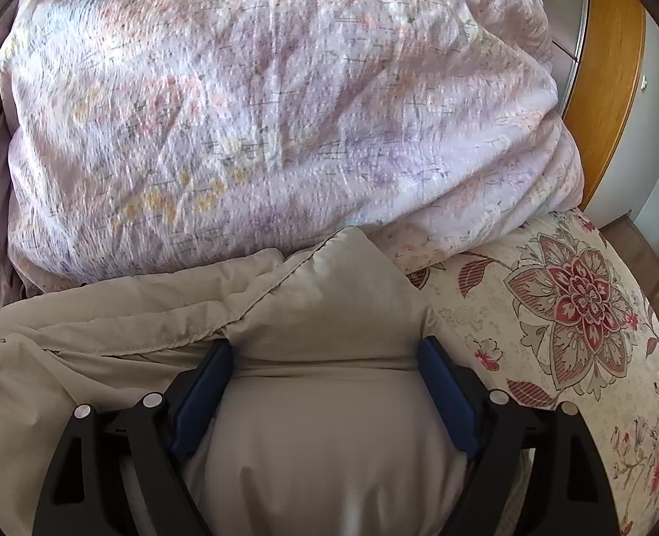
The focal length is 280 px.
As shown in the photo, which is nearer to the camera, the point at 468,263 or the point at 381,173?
the point at 381,173

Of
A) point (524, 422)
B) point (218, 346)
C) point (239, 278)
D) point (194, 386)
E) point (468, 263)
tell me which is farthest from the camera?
point (468, 263)

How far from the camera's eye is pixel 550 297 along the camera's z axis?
6.35 inches

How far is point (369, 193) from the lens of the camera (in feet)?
0.455

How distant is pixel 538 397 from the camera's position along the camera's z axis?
114 millimetres

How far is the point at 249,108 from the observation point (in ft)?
0.333

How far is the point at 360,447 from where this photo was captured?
8.5 cm

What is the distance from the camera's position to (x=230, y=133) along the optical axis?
0.108 meters

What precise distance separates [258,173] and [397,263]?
92 mm

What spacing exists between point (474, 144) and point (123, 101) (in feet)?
0.619

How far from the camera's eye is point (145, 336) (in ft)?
0.312

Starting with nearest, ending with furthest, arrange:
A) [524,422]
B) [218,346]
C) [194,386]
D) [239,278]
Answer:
[524,422] < [194,386] < [218,346] < [239,278]

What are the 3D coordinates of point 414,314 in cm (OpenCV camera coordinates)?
(3.8, 2.0, 11.8)

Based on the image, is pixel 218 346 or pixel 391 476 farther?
pixel 218 346

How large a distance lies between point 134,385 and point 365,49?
176 mm

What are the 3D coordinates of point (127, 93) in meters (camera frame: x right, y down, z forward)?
(-0.092, -0.080, 0.082)

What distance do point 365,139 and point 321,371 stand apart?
0.365ft

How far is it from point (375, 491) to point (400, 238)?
12.6cm

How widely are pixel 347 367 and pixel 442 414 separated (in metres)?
0.047

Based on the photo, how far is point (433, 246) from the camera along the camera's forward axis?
0.159m

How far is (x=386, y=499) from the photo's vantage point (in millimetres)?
68

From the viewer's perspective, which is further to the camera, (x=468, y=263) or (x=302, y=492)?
(x=468, y=263)

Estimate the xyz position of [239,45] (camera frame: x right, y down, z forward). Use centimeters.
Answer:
(-3.6, -9.1, 8.2)
